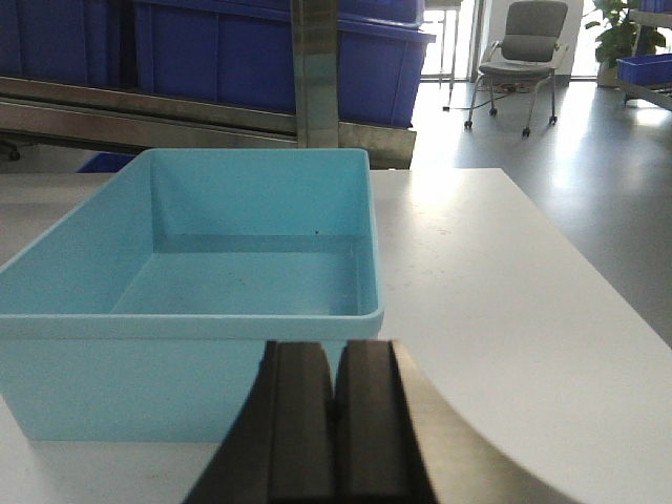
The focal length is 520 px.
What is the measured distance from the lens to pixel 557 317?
0.466m

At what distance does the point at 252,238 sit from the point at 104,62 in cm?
43.5

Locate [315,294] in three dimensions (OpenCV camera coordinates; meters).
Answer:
(-0.018, 0.057, 0.492)

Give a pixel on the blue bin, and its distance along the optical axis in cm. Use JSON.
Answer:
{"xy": [126, 378], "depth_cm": 30.7}

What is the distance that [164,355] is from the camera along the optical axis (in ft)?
0.976

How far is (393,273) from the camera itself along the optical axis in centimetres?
53.4

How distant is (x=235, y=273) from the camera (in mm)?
525

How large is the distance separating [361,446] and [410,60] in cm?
79.6

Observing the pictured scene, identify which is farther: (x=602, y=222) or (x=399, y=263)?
(x=602, y=222)

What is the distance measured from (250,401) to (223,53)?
78.7 cm

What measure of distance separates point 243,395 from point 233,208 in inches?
11.97

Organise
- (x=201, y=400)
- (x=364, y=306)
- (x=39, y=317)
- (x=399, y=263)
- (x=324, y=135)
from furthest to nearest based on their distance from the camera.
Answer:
1. (x=324, y=135)
2. (x=399, y=263)
3. (x=364, y=306)
4. (x=201, y=400)
5. (x=39, y=317)

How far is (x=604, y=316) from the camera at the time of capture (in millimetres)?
467

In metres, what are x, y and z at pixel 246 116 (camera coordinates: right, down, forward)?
(-0.138, -0.186, 0.812)

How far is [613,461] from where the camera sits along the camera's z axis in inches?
12.95

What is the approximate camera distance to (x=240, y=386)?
0.309m

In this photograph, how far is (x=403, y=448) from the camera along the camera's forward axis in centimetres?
8.4

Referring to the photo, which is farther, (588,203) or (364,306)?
(588,203)
